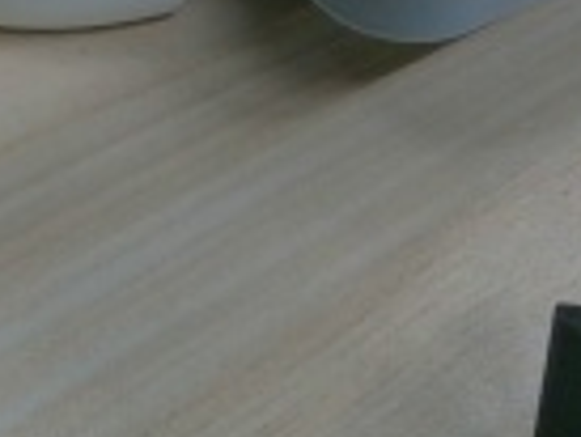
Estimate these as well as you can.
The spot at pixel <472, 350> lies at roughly 12 centimetres from the camera.
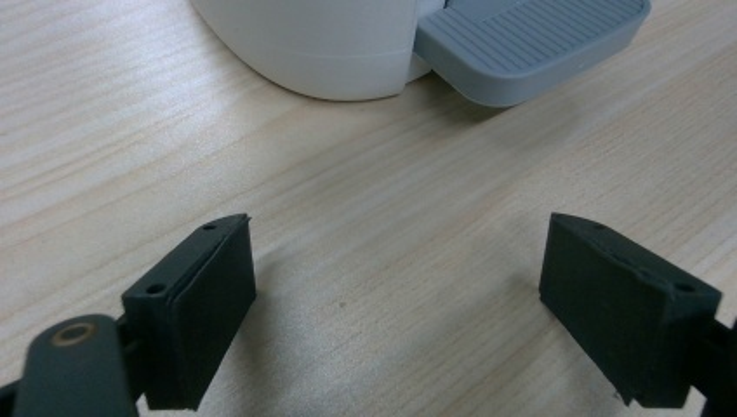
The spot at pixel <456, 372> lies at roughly 10 centimetres from the camera.
